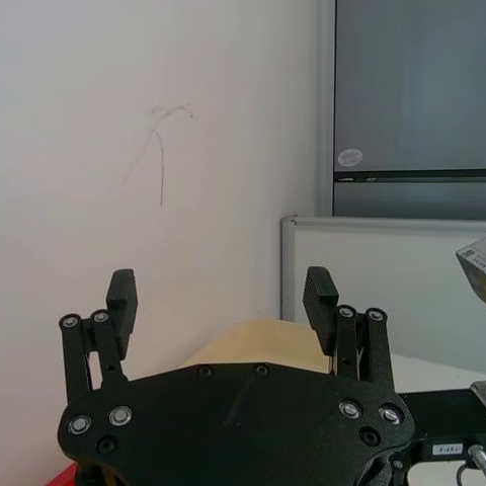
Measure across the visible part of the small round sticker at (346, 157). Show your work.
Real size ≈ 6.8 cm
Edge pixels: (337, 159), (363, 155)
Apparent size = √((363 - 337)² + (159 - 155)²) = 26 px
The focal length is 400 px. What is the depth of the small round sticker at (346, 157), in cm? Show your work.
Depth = focal length · real size / apparent size = 400 · 6.8 / 26 = 104.6 cm
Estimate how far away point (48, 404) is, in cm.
45.3
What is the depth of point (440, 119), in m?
0.962
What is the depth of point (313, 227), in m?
0.918
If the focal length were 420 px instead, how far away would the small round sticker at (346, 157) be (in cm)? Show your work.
Depth = focal length · real size / apparent size = 420 · 6.8 / 26 = 109.8 cm
